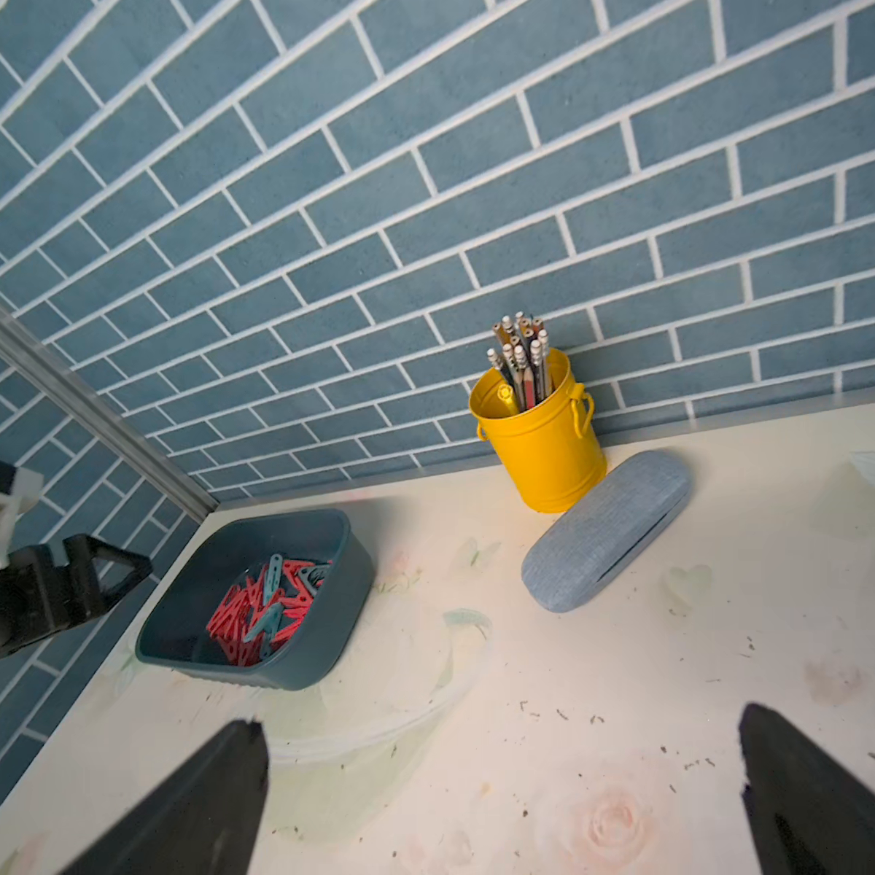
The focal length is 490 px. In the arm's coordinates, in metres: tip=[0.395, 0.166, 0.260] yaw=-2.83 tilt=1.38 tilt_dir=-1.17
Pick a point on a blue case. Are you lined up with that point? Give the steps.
Blue case: at (606, 530)
Going straight down, the gripper lands: below the picture
Gap right in the picture ≈ 0.005 m
Gap up in the picture ≈ 0.230 m
Picture right, in the arm's axes = (cos(yaw), sin(yaw)) = (cos(-2.83), sin(-2.83)) = (-0.952, -0.307)
Picture up, in the arm's axes = (-sin(yaw), cos(yaw)) = (0.307, -0.952)
Move = gap right × picture right + gap up × picture up = 0.005 × (-0.952, -0.307) + 0.230 × (0.307, -0.952) = (0.066, -0.220) m
New position = tip + move = (0.395, 0.166) + (0.066, -0.220) = (0.461, -0.054) m
Length of the move = √(0.066² + (-0.220)²) = 0.230 m
Lined up (within 0.02 m)? 0.230 ≥ 0.02, so no
